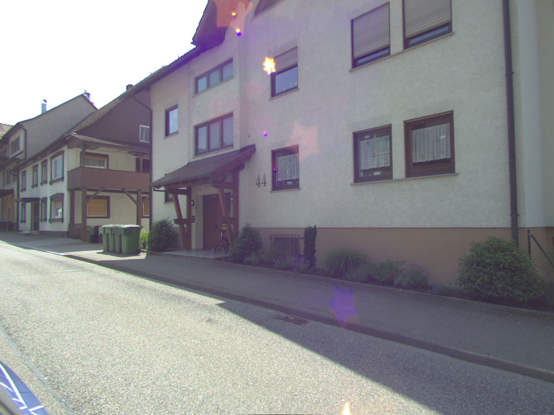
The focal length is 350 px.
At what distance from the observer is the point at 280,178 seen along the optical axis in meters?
10.6

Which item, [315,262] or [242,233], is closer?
[315,262]

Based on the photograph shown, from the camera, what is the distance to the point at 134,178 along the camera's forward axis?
2150 cm

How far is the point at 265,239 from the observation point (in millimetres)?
10701

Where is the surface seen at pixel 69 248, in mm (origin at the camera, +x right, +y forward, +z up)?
(-10684, 17912, -2063)

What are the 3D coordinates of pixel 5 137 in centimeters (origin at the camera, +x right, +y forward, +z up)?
(-2912, 3749, 734)

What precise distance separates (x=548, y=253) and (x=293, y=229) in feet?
19.0

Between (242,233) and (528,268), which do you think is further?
(242,233)

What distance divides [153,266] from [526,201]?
9487 mm

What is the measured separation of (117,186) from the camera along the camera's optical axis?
20740 mm

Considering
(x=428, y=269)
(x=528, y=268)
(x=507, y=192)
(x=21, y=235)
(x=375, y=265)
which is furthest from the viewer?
(x=21, y=235)

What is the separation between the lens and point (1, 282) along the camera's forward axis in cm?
809

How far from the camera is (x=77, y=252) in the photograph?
1565 centimetres

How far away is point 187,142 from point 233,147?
3.53m

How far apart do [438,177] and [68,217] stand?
21.6 metres

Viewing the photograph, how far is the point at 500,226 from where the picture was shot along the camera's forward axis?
6338 millimetres

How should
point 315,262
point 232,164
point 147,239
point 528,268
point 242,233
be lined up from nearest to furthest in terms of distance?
point 528,268 < point 315,262 < point 232,164 < point 242,233 < point 147,239

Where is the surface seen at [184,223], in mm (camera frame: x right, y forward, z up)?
(-3438, 12943, -572)

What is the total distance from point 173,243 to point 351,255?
7979mm

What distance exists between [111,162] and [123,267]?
14965 millimetres

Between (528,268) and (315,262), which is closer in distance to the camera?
(528,268)

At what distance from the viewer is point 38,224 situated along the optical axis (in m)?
26.1

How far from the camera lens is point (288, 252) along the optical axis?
10.0 meters
